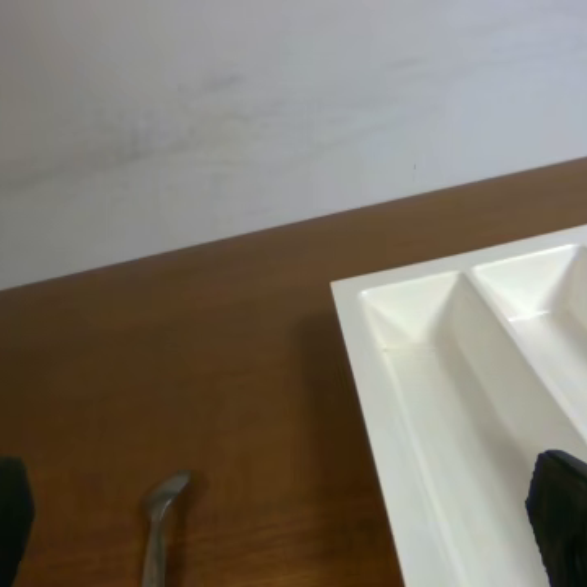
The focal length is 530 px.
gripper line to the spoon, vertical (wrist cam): 17.3 centimeters down
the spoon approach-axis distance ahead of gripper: 15.9 centimeters
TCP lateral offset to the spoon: 7.1 centimeters to the left
